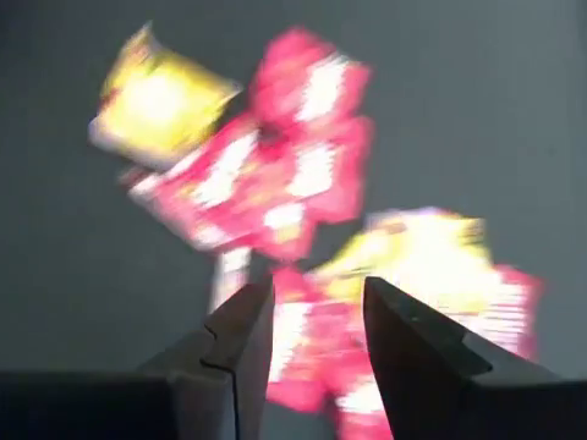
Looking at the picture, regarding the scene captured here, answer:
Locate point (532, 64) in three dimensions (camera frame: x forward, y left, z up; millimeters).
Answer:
(397, -239, 156)

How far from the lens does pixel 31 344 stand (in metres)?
0.23

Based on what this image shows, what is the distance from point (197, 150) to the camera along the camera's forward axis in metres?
0.26

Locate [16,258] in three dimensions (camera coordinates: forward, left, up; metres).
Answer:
(0.234, 0.167, -0.023)

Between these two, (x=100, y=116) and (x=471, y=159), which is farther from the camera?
(x=471, y=159)

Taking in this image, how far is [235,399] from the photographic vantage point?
0.06 meters

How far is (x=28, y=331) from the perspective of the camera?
0.23 meters

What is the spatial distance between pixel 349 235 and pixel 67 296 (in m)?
0.20

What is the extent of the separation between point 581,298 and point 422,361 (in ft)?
1.30

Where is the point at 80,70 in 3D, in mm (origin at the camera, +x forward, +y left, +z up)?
(261, 143, 100)

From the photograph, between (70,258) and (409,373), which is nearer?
(409,373)

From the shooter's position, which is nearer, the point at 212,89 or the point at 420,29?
the point at 212,89

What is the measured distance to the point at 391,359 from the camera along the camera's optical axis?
0.08m

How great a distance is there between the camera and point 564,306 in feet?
1.20

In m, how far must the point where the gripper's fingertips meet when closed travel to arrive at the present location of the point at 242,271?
0.17

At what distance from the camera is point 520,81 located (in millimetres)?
389

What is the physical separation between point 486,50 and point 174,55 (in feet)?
0.95

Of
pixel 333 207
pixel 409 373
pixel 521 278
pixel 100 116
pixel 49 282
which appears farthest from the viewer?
pixel 521 278

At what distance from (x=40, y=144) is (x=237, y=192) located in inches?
5.03

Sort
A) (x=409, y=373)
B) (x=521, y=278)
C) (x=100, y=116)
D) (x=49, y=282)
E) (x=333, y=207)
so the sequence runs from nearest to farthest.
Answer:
(x=409, y=373), (x=49, y=282), (x=100, y=116), (x=333, y=207), (x=521, y=278)

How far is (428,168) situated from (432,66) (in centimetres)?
9.6

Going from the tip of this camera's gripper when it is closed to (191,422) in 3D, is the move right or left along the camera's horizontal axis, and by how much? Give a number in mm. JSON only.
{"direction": "left", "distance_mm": 20}

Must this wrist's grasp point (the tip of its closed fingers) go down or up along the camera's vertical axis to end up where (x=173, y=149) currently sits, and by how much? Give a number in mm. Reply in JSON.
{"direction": "up", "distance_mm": 66}

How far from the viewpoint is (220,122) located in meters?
0.28

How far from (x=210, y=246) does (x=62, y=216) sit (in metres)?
0.09

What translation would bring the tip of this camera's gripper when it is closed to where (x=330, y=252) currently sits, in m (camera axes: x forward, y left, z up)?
(0.189, -0.019, -0.006)

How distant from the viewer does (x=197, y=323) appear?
0.860 ft
